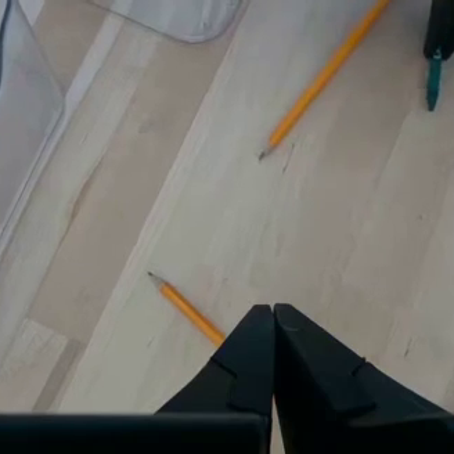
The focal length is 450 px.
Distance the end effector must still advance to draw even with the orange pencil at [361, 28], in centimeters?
27.6 cm in the pointing direction.
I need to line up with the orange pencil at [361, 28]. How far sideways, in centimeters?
Close to 8.8 cm to the right.
